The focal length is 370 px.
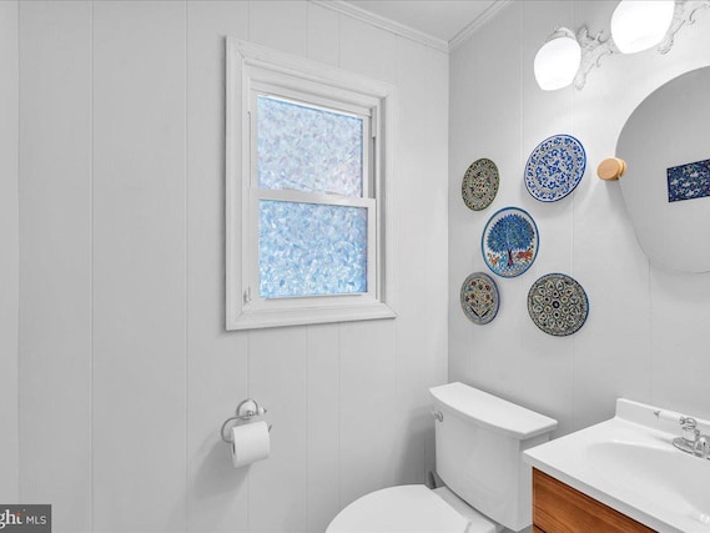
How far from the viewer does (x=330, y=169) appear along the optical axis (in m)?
1.60

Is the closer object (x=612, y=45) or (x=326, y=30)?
(x=612, y=45)

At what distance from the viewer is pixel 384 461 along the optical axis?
167cm

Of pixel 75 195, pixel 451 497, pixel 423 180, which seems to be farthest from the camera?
pixel 423 180

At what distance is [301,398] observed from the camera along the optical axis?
1480 millimetres

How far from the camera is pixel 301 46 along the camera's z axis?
4.82 feet

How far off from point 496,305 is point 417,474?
91 cm

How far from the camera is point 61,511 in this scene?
1.15m

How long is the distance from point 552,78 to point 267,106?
103 cm

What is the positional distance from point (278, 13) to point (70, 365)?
1.42 metres

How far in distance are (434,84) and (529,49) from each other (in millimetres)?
462

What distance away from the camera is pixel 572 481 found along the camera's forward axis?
0.84 meters

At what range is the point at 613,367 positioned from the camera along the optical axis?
117cm

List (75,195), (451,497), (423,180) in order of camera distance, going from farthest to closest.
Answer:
(423,180)
(451,497)
(75,195)

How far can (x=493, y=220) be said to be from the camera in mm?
1579

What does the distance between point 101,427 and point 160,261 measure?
21.6 inches

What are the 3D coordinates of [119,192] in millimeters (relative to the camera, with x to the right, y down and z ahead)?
(-753, -236, 1207)

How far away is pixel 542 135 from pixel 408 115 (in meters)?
0.60

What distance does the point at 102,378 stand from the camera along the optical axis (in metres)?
1.19

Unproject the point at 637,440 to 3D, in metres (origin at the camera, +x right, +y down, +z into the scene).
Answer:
(0.78, 0.48, 1.01)

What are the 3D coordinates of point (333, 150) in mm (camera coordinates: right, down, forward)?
(-90, -503, 1608)

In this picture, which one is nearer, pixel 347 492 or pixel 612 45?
pixel 612 45
